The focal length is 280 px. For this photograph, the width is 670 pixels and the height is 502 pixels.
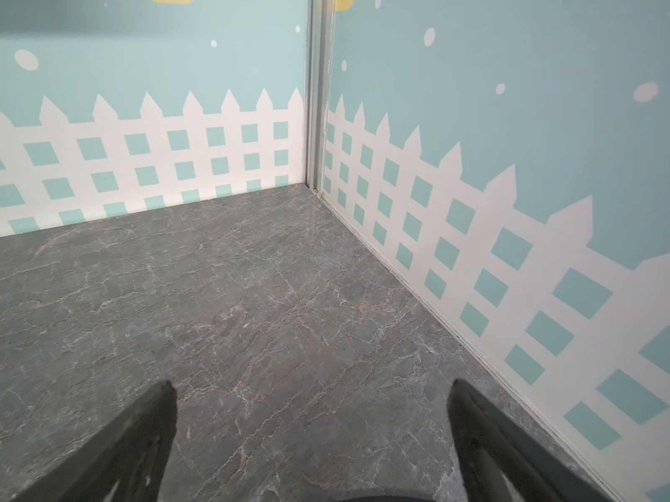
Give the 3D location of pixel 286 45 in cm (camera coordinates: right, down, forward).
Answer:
(-8.2, -32.1, 45.2)

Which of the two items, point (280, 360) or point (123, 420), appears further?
point (280, 360)

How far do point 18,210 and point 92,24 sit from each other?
27.2 cm

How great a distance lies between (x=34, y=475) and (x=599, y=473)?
0.442 meters

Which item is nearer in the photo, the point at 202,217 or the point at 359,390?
the point at 359,390

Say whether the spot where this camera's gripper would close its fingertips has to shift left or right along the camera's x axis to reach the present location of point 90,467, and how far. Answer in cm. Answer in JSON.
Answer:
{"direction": "left", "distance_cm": 4.4}

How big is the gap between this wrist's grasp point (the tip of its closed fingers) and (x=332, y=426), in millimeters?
160

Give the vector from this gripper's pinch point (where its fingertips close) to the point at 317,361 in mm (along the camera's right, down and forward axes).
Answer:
(-9, 51, 176)

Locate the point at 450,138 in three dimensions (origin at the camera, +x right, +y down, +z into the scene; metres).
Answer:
(0.123, -0.114, 0.311)

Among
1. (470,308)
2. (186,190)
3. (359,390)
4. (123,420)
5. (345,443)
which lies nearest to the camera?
(123,420)

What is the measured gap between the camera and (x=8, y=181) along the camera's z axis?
35.5 cm

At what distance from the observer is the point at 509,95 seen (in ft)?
0.831

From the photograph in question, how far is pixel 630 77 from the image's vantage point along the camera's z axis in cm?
19.3

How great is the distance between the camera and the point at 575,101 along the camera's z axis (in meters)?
0.219

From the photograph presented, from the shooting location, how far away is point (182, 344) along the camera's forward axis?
26.7 cm

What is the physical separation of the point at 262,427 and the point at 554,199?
293 millimetres

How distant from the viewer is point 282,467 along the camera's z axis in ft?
0.676

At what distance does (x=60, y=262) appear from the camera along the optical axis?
32.8 centimetres

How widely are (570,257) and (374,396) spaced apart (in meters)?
0.195

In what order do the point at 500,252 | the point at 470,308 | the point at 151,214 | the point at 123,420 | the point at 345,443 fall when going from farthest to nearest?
1. the point at 151,214
2. the point at 470,308
3. the point at 500,252
4. the point at 345,443
5. the point at 123,420

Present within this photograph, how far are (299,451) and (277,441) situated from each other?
0.060ft

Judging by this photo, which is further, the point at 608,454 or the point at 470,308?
the point at 470,308

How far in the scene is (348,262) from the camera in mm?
388

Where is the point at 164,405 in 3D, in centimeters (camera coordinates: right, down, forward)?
(-5.4, 4.6, 8.7)

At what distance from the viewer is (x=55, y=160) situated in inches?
14.58

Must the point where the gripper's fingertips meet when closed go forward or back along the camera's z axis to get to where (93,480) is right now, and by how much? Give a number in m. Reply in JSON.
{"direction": "back", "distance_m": 0.037}
